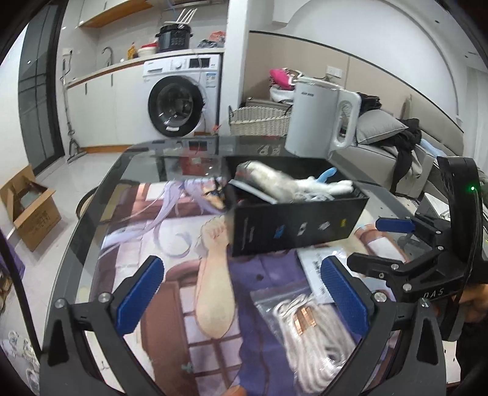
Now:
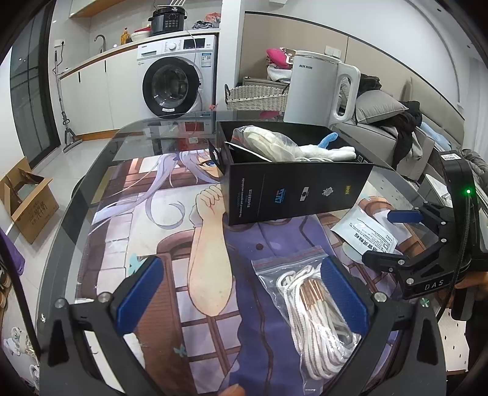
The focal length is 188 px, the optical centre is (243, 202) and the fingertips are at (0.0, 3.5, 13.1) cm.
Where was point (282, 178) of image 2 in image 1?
[282, 216]
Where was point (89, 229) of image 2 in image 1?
[98, 253]
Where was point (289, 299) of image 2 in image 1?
[284, 325]
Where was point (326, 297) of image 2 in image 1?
[318, 323]
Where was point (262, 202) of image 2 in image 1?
[263, 237]
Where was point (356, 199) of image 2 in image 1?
[351, 229]
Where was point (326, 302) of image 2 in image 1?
[318, 327]
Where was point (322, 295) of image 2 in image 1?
[314, 321]
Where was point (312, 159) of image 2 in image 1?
[310, 194]
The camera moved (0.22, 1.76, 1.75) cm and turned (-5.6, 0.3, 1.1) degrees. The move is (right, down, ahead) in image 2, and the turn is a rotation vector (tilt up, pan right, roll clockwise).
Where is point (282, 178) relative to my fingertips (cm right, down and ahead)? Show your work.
In image 1: (282, 216)
Lens distortion: small
Corrected for the turn = (282, 216) rotated by (5.6, -0.3, -1.1) degrees = (281, 197)
Shift in y = 197 - 178 = 19 px
Pixels from centre = 197 - 202 = -5 px
Depth = (focal length * move down - pixels from centre * move ahead) / shift = (188 * 1.76 - (-5) * 1.75) / 19 = (330.88 - (-8.75)) / 19 = 339.63 / 19 = 17.9 cm
Right of the camera: about 3.9 cm
Down from the camera: about -2.3 cm
Offset = (right, down, depth) - fingertips = (3.9, -2.3, 17.9) - (0.0, 3.5, 13.1) = (3.9, -5.8, 4.8) cm
Between the fingers? no
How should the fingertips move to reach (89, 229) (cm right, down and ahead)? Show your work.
In image 1: (98, 253)
Lens distortion: too large to triangulate
Depth by eye: about 17.2 cm
Right of the camera: about -19.0 cm
Down from the camera: about 3.3 cm
Offset = (right, down, depth) - fingertips = (-19.0, 3.3, 17.2) - (0.0, 3.5, 13.1) = (-19.0, -0.2, 4.1) cm
Between the fingers? no
